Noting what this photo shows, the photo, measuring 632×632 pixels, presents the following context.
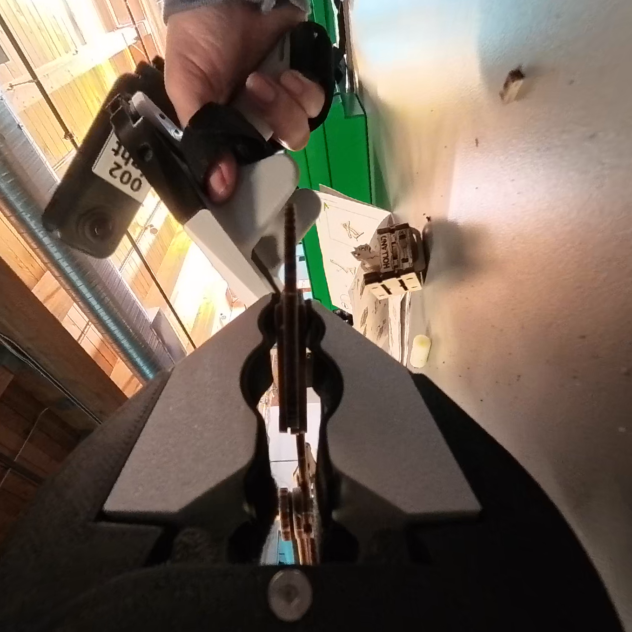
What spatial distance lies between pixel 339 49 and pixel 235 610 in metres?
0.773

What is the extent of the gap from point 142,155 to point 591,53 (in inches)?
7.19

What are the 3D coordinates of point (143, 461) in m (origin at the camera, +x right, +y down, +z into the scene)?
(-0.034, 0.028, 0.069)

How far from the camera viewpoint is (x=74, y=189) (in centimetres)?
22.6

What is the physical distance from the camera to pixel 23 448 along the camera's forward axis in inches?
108.92

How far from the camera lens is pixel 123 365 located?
4026 millimetres

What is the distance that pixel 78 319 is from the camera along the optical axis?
3654mm

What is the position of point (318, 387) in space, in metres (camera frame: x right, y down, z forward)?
(0.000, 0.021, 0.108)

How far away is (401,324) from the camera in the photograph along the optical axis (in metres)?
0.291

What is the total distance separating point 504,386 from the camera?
0.333 ft

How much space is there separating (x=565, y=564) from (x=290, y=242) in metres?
0.113

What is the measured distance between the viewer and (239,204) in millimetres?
184

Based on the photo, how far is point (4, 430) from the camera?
2655 mm

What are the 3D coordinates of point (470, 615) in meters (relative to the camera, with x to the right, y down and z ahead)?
(0.020, 0.039, 0.047)

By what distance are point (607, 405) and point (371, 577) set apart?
45 mm

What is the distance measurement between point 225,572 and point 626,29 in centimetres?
8.6

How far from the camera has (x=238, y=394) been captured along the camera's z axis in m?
0.086
